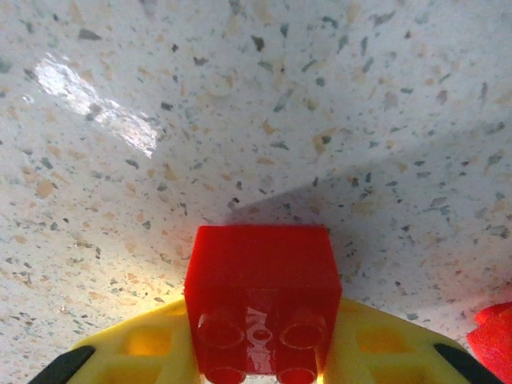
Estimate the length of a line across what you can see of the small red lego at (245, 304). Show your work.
True span ≈ 3.2 cm
Edge pixels: (186, 304), (338, 304)
Apparent span = 338 - 186 = 152 px
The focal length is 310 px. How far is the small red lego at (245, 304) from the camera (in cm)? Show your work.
Distance from the camera = focal length * true span / apparent span = 310 * 3.2 / 152 = 6.5 cm
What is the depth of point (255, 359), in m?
0.075
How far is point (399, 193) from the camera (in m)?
0.072
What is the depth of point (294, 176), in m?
0.070
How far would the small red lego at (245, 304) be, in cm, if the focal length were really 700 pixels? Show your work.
Distance from the camera = focal length * true span / apparent span = 700 * 3.2 / 152 = 14.7 cm
